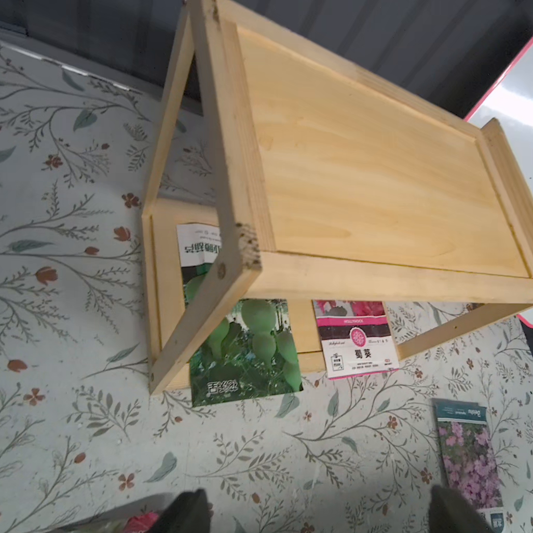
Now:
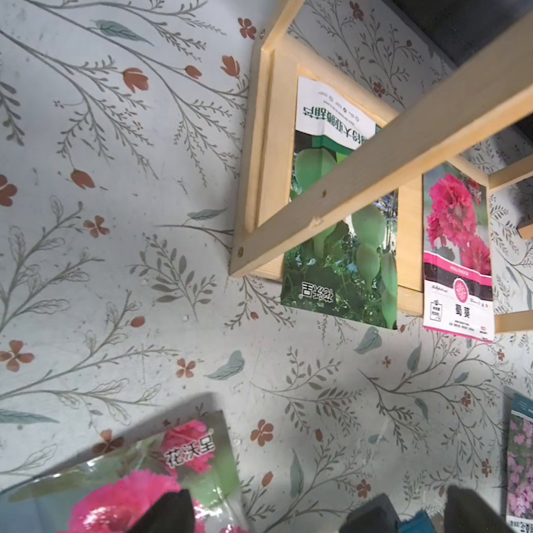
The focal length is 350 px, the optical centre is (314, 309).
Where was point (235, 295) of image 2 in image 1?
[159, 408]
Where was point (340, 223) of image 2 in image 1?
[232, 325]
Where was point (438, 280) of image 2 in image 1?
[333, 337]
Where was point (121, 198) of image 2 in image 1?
[50, 368]
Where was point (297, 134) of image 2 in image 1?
[183, 270]
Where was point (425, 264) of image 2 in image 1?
[320, 328]
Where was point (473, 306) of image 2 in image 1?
[373, 346]
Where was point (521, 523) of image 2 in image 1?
hidden
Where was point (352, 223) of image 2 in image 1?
[243, 321]
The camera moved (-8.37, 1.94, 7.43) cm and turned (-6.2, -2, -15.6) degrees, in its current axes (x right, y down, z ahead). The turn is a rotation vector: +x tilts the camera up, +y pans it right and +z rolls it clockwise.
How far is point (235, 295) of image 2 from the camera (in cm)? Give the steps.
In image 1: (159, 408)
Lens distortion: small, but non-square pixels can throw off triangulation
Depth ≈ 24.4 cm
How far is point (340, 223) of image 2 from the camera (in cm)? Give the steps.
In image 1: (232, 325)
Lens distortion: small, but non-square pixels can throw off triangulation
Depth ≈ 26.9 cm
